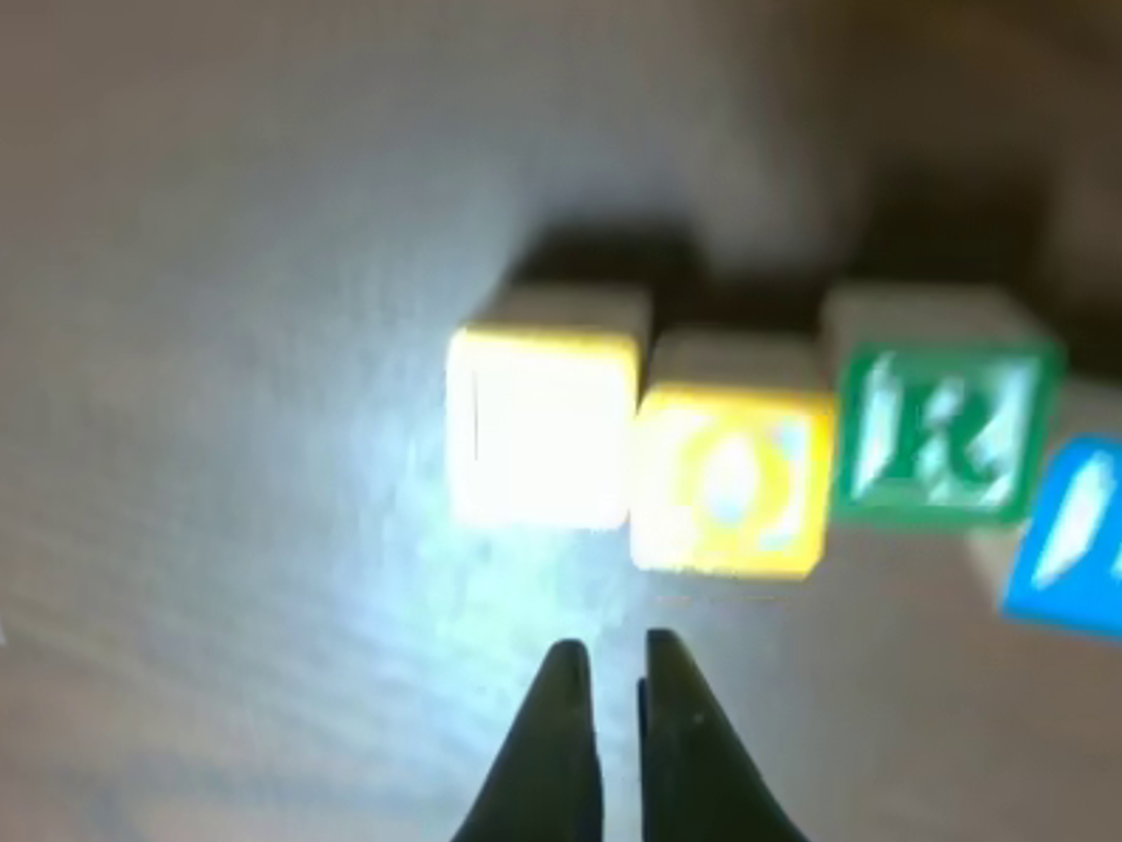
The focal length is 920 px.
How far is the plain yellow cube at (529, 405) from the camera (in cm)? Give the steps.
Actual size: about 2.9 cm
Endpoints: (447, 405), (634, 405)
Size in the image = 634 - 447 = 187 px
Depth = focal length * actual size / size in the image = 920 * 2.9 / 187 = 14.3 cm
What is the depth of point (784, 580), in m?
0.180
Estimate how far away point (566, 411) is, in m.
0.142
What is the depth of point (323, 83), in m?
0.161
